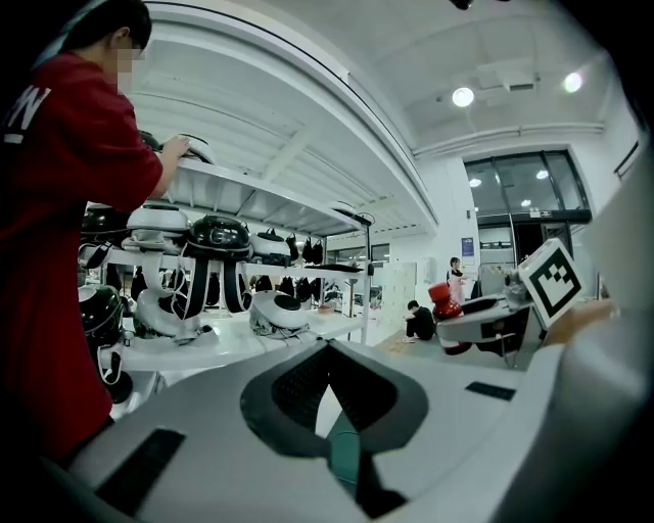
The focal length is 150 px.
Operator: Can you tell how far pixel x=406, y=343 is from the camera? Answer in a sentence.
Robot: As far as I can tell, pixel x=406, y=343 is 8.4 feet from the camera.
Operator: I want to know how far pixel x=291, y=189 is from the camera. Answer in a sentence.
Robot: From where the picture was taken, pixel x=291, y=189 is about 8.6 feet away.
Operator: Checking: how far is pixel x=270, y=231 from my camera right now? Answer in a sentence.
Robot: From the viewpoint of this photo, pixel x=270, y=231 is 4.6 feet away.
Operator: Give me the depth of pixel x=465, y=215. Tell me briefly.
Robot: The distance from the camera to pixel x=465, y=215 is 10.3 feet.
Operator: Work out how far pixel x=300, y=218 is from the camera's viewpoint. Tell me briefly.
Robot: The range from the camera to pixel x=300, y=218 is 4.0 feet.
Operator: I'd like the distance from the camera to pixel x=403, y=185. Answer in a sentence.
Robot: Relative to the camera, pixel x=403, y=185 sits at a depth of 6.1 feet.
Operator: depth from camera for pixel x=415, y=183
Tell me briefly.
Robot: The camera sees pixel x=415, y=183 at a depth of 7.2 feet.
